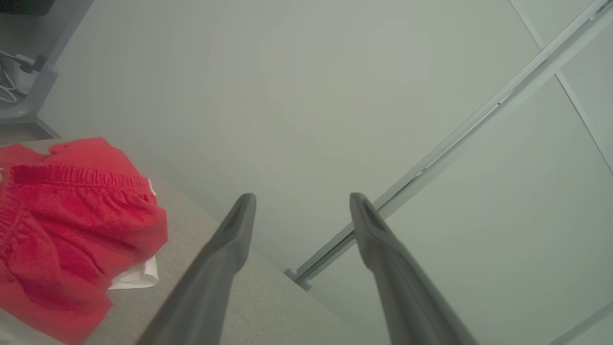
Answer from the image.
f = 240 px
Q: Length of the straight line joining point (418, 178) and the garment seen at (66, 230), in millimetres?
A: Best guess: 754 mm.
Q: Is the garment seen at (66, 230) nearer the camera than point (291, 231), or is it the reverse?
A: The garment seen at (66, 230) is nearer the lens.
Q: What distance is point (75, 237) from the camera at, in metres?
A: Its depth is about 0.16 m.
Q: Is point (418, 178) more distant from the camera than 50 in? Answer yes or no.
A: no
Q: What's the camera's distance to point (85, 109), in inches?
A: Roughly 25 in from the viewpoint.
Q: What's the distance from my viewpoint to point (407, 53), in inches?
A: Its depth is about 24 in.
